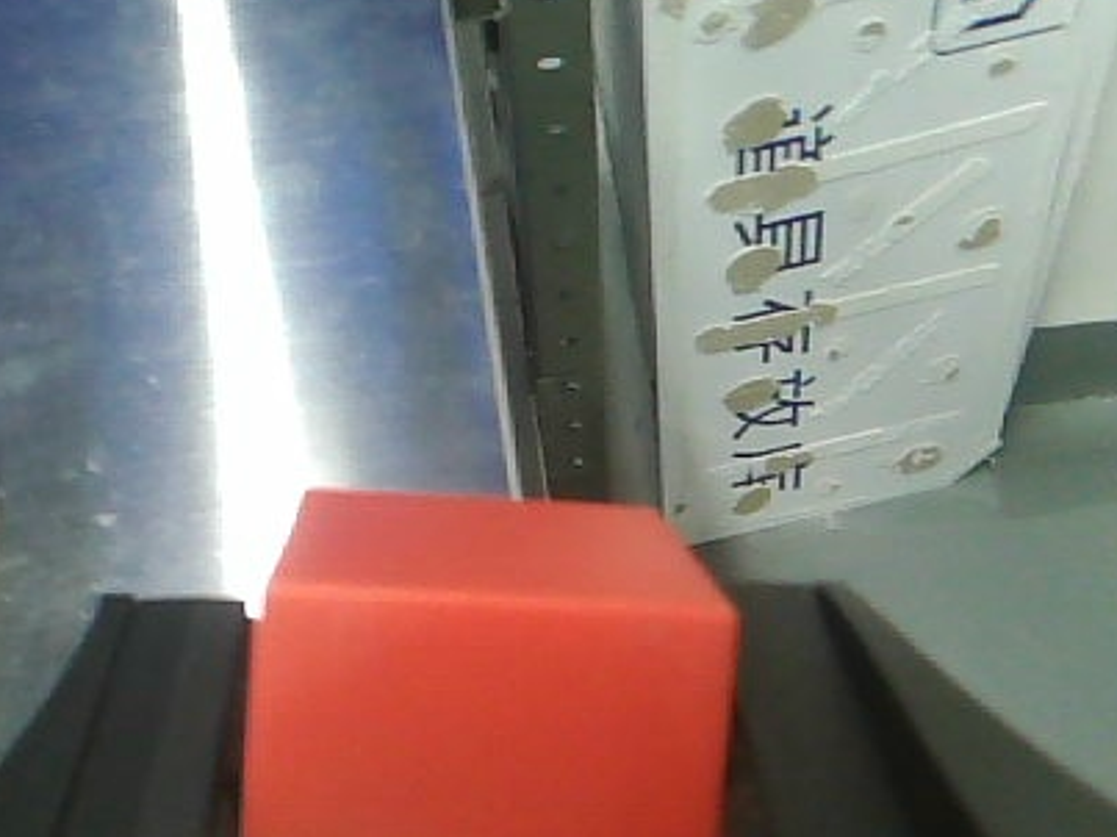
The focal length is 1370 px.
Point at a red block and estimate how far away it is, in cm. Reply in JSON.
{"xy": [491, 683], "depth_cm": 9.0}
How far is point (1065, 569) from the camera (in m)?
1.129
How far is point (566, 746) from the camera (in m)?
0.091
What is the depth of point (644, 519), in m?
0.116
